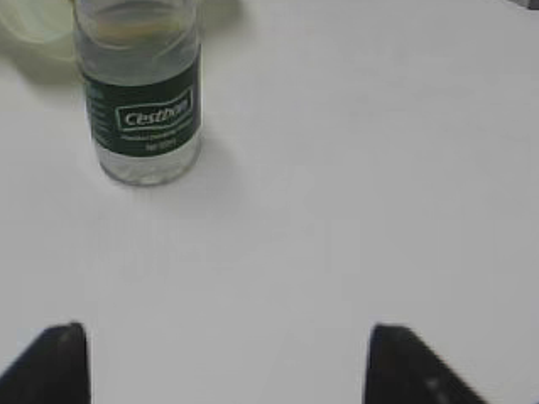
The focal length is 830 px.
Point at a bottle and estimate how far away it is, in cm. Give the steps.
Position in the image: (136, 24)
Edges: (74, 29), (196, 26)
Apparent size = √((196 − 74)² + (29 − 26)²) = 122 px
Actual size ≈ 5.9 cm
Distance from the camera = focal length × actual size / apparent size = 830 × 5.9 / 122 = 40.1 cm
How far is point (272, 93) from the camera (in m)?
0.522
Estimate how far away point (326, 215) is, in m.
0.452
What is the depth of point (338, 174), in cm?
47.3
